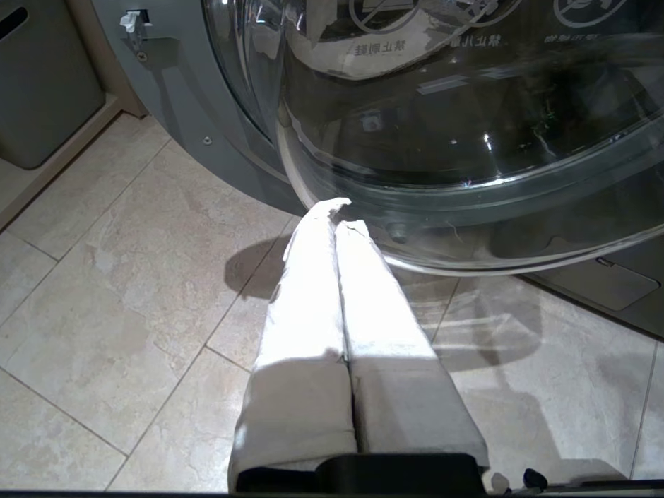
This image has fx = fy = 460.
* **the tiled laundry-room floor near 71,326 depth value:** 727 millimetres.
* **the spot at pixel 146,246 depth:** 814 millimetres.
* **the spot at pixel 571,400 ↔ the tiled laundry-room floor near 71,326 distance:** 809 millimetres.
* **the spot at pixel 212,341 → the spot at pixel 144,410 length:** 145 millimetres.
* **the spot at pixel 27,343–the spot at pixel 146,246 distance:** 251 millimetres.
